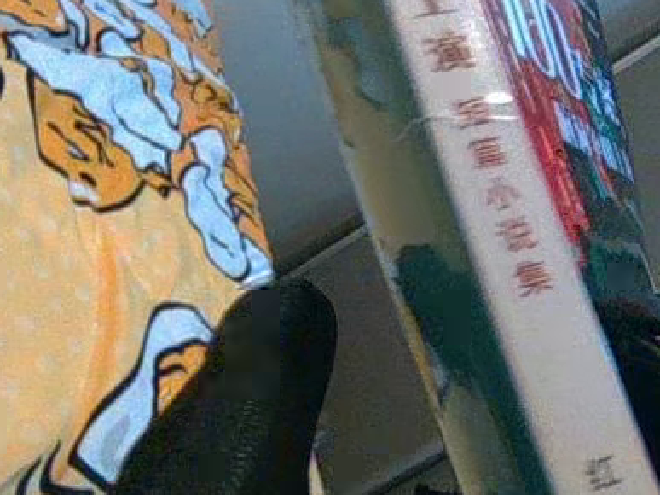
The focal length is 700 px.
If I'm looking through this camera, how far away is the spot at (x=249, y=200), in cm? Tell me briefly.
The camera sees the spot at (x=249, y=200) at a depth of 85 cm.

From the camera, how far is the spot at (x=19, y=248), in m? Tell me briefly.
The distance from the camera to the spot at (x=19, y=248) is 0.41 m.

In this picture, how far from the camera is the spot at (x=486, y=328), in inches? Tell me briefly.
The camera sees the spot at (x=486, y=328) at a depth of 3 in.

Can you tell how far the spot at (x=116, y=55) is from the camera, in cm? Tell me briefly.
The spot at (x=116, y=55) sits 74 cm from the camera.

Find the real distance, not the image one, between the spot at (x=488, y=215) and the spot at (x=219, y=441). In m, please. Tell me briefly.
Between the spot at (x=488, y=215) and the spot at (x=219, y=441), the distance is 0.03 m.

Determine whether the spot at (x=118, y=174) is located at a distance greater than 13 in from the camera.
yes

